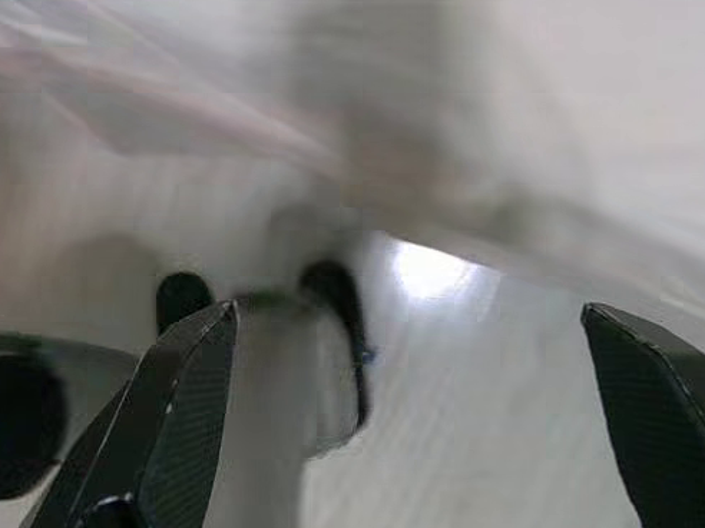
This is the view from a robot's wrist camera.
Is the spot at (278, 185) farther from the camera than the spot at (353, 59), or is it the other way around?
When the spot at (278, 185) and the spot at (353, 59) are compared by camera distance, the farther is the spot at (278, 185).
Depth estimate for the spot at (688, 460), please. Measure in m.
The depth of the spot at (688, 460) is 0.077 m.
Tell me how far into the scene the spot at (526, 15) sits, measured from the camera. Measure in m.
Along the camera's viewing axis, the spot at (526, 15) is 0.170 m out.
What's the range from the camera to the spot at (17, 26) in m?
The range from the camera to the spot at (17, 26) is 0.261 m.
